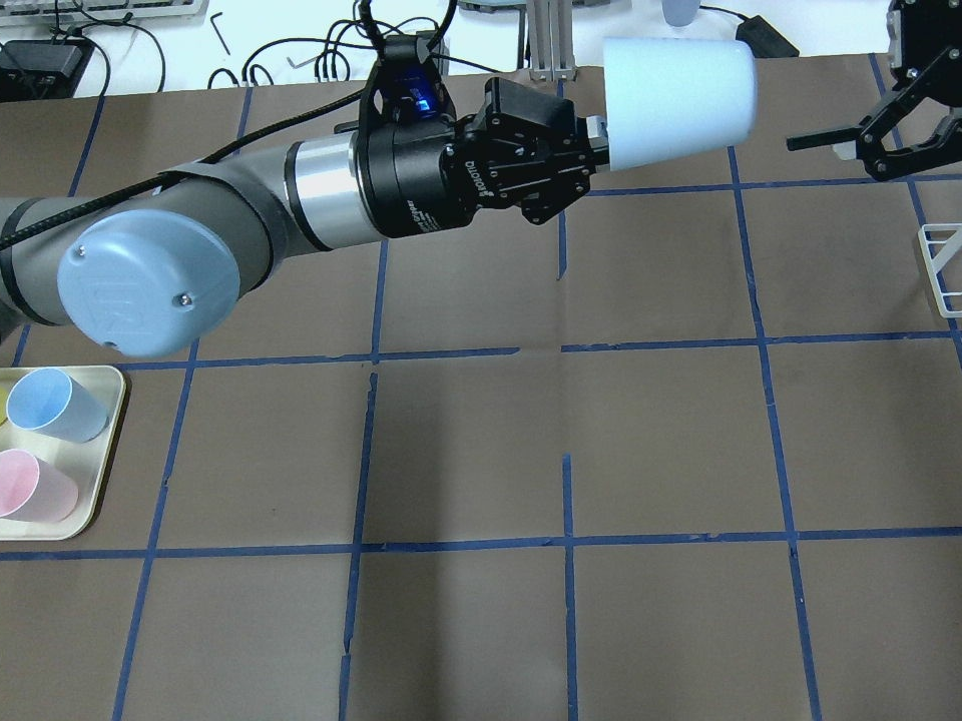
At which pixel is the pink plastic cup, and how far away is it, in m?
(6, 483), 0.804 m
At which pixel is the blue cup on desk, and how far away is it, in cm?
(675, 12), 118.7 cm
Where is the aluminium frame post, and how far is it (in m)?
(550, 47), 1.005 m
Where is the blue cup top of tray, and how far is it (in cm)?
(43, 399), 84.6 cm
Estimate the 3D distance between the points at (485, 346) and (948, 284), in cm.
59.3
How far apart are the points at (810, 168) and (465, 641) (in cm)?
76.5
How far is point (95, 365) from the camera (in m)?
0.904
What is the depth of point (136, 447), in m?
0.864
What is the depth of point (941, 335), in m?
0.866
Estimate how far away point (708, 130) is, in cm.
39.6
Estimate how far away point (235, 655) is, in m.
0.753
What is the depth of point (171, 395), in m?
0.889
